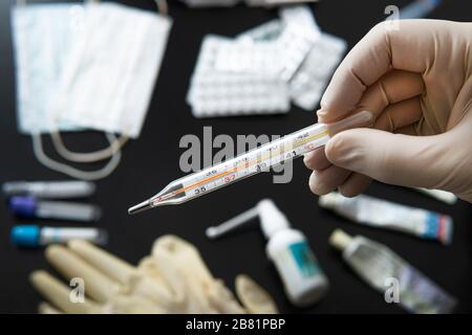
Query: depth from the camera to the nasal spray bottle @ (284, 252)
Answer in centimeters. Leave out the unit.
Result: 64.0
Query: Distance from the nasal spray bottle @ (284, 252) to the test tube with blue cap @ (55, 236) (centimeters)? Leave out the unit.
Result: 20.1
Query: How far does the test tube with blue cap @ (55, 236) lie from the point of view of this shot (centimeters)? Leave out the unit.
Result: 66.7
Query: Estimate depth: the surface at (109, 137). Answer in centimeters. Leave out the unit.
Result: 69.5
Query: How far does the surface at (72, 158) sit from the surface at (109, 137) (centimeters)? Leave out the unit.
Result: 3.8
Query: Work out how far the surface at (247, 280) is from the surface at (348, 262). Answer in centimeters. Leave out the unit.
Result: 8.8
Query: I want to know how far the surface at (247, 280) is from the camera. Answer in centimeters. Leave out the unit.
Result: 65.1
